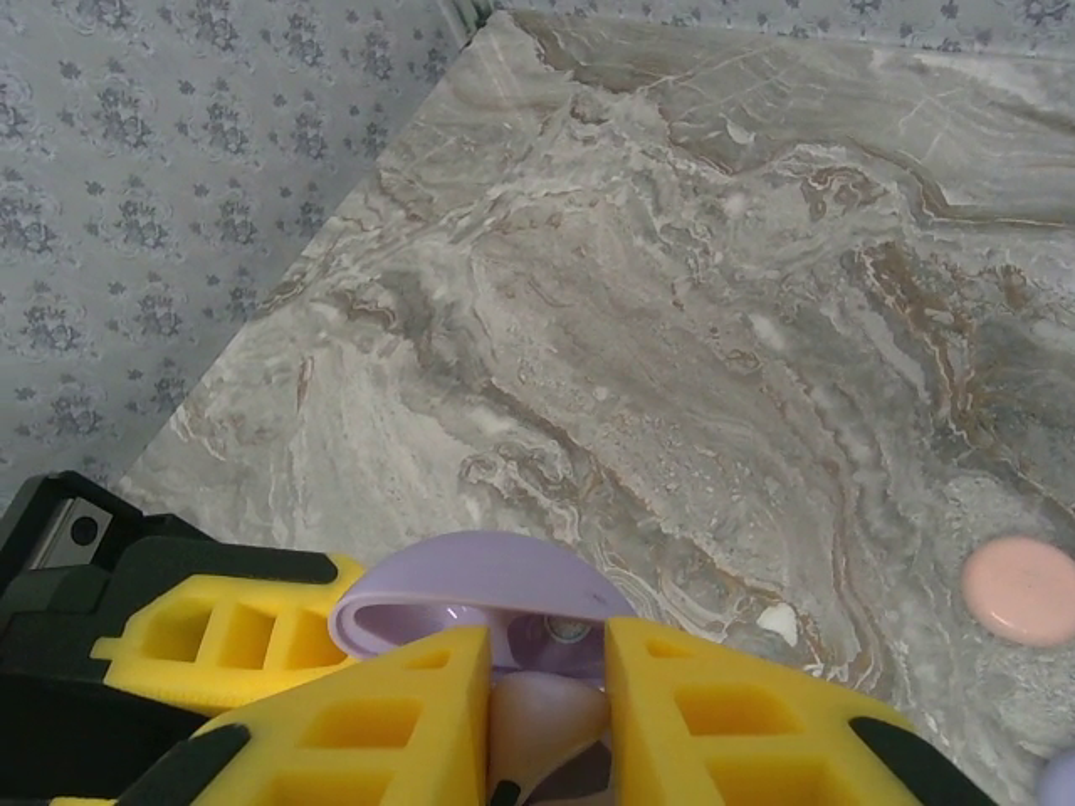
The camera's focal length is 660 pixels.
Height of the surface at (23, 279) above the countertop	13.6 cm
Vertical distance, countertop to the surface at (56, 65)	21.3 cm
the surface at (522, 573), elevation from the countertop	29.1 cm
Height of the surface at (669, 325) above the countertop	0.0 cm
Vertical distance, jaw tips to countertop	28.7 cm
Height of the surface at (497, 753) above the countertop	29.0 cm
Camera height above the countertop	38.0 cm
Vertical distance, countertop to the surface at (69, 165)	16.5 cm
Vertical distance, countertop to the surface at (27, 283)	13.2 cm
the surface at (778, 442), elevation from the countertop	0.0 cm
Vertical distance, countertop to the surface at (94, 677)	30.0 cm
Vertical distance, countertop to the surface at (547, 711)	28.8 cm
